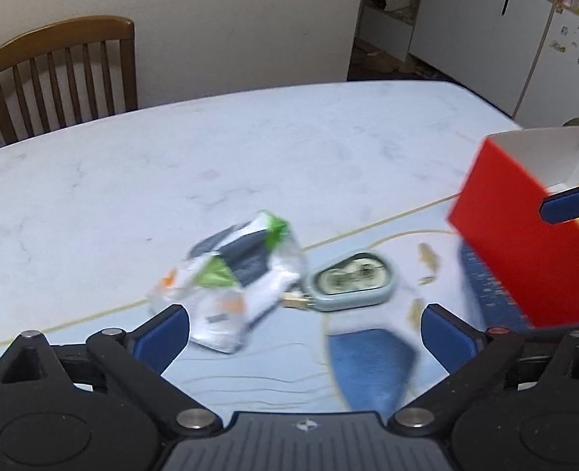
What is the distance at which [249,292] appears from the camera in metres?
0.27

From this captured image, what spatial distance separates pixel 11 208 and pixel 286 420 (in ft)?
1.36

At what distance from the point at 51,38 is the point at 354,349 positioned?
3.351 feet

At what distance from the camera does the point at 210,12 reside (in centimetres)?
98.1

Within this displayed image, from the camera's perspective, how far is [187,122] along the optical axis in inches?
18.04

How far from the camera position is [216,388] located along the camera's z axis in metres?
0.24

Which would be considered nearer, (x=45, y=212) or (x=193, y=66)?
(x=45, y=212)

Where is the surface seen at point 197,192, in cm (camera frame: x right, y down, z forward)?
(-9.3, -4.3, 37.1)

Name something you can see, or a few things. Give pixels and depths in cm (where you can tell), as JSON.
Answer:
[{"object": "red box", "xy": [538, 246], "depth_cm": 26.8}, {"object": "clear plastic packet", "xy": [235, 280]}, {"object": "grey oval correction-tape dispenser", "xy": [352, 280], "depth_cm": 29.7}, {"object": "white marble table", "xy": [209, 165], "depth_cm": 40.1}, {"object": "wooden chair", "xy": [60, 43], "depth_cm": 76.0}]

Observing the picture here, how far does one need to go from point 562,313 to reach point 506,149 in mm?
173

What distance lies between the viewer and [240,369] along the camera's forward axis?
0.824 feet

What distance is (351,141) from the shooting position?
1.510ft

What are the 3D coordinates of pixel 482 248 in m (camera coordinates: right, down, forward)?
(0.190, 0.014, 0.335)

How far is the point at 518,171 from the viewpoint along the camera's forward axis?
0.27m

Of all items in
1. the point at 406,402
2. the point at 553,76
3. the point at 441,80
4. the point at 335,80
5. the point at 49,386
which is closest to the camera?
the point at 49,386

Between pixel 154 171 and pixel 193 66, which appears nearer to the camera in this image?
pixel 154 171

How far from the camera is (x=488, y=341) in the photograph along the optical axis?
0.300 feet

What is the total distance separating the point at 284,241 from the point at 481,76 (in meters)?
2.33
